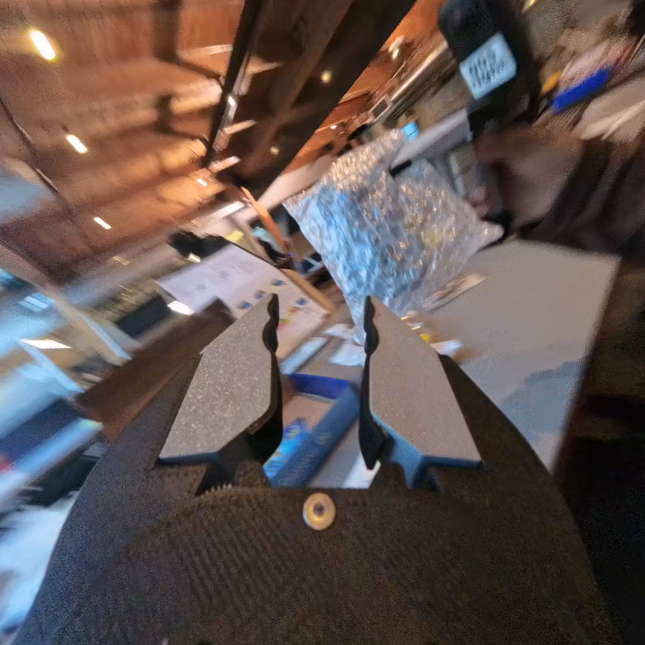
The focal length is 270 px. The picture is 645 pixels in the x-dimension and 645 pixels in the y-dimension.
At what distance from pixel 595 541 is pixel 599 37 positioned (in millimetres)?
4917

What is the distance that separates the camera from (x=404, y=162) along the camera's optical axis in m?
0.193

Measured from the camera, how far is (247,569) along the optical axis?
4.3 cm

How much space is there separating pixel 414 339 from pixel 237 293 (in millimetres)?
753

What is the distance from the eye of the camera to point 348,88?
4382 millimetres

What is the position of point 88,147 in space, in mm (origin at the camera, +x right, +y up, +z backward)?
(-3111, 2328, -3603)

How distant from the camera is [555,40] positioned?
410.0 centimetres

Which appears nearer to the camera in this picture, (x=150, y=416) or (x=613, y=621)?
(x=150, y=416)

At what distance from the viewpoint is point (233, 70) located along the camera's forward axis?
129.65 inches

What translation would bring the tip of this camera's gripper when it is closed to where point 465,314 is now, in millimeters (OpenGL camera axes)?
(288, 0, -394)

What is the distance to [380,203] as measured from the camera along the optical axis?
0.632 ft

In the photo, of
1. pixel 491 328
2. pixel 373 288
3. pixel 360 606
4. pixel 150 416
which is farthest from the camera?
pixel 491 328

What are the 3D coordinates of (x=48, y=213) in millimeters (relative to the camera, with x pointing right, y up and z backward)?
(-4264, 1704, -4217)

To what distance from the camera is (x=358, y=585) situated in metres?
0.042

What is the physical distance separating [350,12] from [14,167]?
4365 mm

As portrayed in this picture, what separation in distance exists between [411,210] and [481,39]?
0.176 meters

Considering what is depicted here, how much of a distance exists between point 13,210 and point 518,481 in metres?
3.901

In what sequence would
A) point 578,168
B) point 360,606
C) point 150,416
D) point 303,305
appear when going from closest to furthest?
point 360,606 → point 150,416 → point 578,168 → point 303,305

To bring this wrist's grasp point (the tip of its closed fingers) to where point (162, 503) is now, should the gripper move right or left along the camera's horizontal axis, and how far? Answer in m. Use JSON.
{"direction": "left", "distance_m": 0.032}

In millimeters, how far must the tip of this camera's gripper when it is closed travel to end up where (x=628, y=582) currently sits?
355

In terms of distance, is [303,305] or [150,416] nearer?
[150,416]

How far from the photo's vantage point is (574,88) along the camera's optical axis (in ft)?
6.164

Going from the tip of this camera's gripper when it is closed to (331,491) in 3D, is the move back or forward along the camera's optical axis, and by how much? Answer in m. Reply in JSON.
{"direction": "back", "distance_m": 0.099}

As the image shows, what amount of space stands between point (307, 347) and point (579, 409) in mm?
671

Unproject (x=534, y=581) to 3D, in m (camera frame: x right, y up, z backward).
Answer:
(0.033, -0.040, -0.042)

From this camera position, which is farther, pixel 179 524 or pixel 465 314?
pixel 465 314

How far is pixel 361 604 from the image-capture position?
0.040 metres
